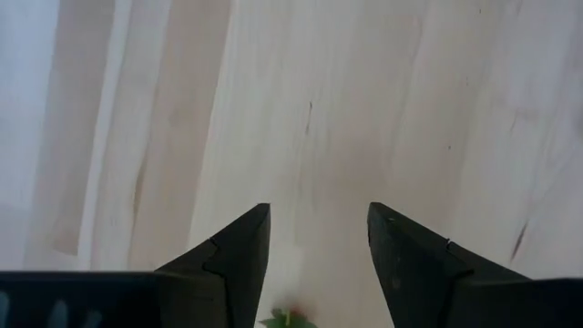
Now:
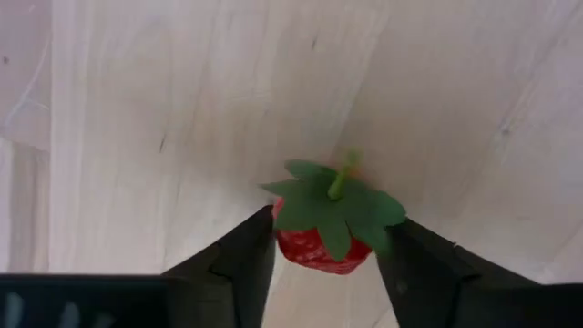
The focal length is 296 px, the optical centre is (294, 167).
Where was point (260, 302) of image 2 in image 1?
on the gripper
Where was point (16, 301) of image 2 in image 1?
on the gripper
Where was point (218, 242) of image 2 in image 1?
on the gripper
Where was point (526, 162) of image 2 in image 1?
[379, 298]
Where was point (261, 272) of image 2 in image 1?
on the gripper
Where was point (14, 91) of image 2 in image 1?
hidden
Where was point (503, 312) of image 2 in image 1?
on the gripper
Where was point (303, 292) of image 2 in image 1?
out of view
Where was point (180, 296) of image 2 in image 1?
on the gripper
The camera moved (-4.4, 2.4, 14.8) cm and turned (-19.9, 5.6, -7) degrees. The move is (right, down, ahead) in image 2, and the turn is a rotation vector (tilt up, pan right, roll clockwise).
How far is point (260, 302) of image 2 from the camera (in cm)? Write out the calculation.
In image 1: it moves with the camera, so can't triangulate
Estimated depth ≈ 8.8 cm
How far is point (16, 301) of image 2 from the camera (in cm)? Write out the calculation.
In image 1: it moves with the camera, so can't triangulate
Estimated depth ≈ 3.5 cm
